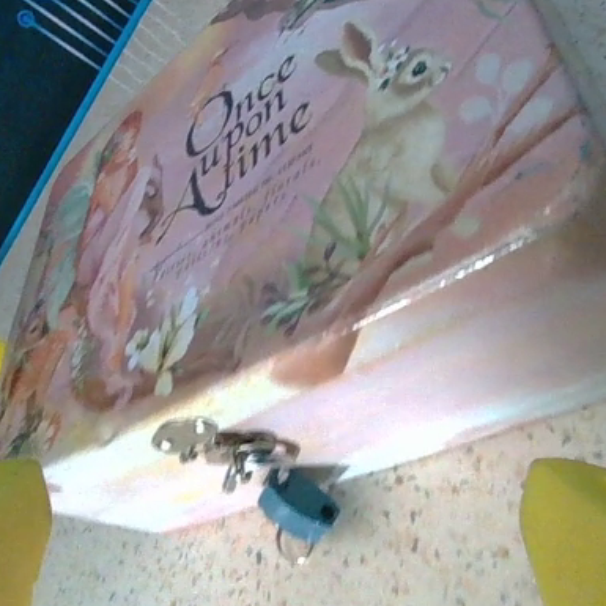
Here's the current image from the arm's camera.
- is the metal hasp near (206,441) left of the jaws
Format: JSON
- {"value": true}
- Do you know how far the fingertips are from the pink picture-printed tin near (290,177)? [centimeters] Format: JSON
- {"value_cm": 9.5}
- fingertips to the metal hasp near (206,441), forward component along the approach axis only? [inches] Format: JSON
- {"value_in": 2.5}
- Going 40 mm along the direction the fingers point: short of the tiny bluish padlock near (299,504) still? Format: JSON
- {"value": true}
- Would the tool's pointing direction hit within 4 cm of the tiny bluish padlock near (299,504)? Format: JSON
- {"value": false}
